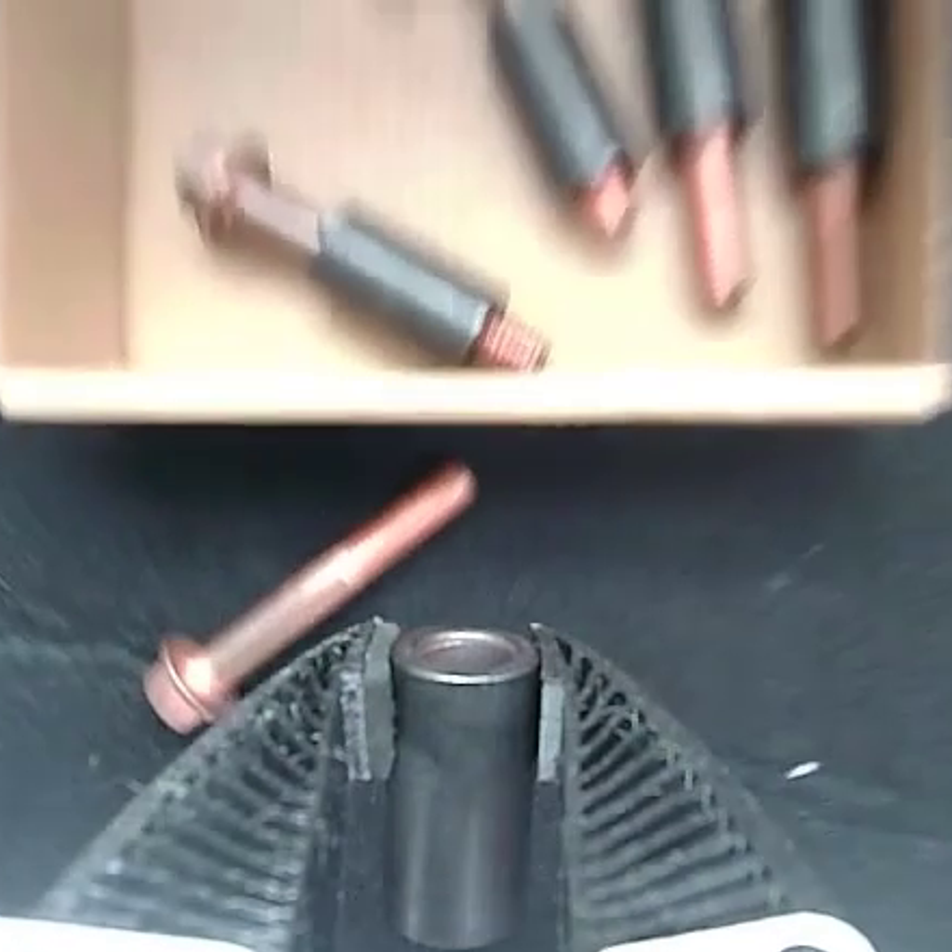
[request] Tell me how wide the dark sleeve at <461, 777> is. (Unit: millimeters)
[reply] 18 mm
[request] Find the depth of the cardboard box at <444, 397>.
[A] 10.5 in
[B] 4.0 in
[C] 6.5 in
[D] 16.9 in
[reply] [C] 6.5 in
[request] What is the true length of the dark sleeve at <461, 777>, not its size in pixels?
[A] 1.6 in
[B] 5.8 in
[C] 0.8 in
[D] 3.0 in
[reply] [A] 1.6 in
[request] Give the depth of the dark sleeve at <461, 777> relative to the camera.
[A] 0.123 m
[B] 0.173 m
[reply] [A] 0.123 m
